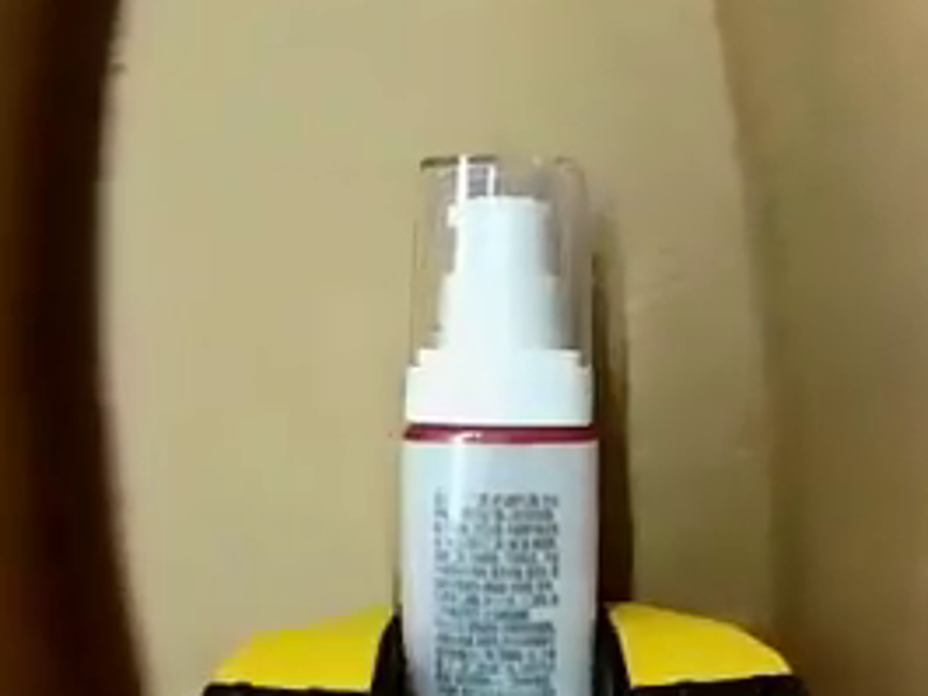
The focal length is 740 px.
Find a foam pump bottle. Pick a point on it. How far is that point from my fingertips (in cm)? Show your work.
Where the fingertips would meet: pixel (489, 573), depth ≈ 12.4 cm
Foam pump bottle: pixel (502, 452), depth ≈ 10.4 cm
Forward = object depth − fingertip depth = 10.4 − 12.4 = -2.0 cm
Right of the fingertips ≈ 0.2 cm
Down from the fingertips ≈ -2.7 cm
Distance = √(forward² + right² + down²) = √((-2.0)² + 0.2² + (-2.7)²) = 3.4 cm
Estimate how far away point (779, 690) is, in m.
0.078
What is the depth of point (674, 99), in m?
0.134
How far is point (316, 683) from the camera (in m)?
0.081
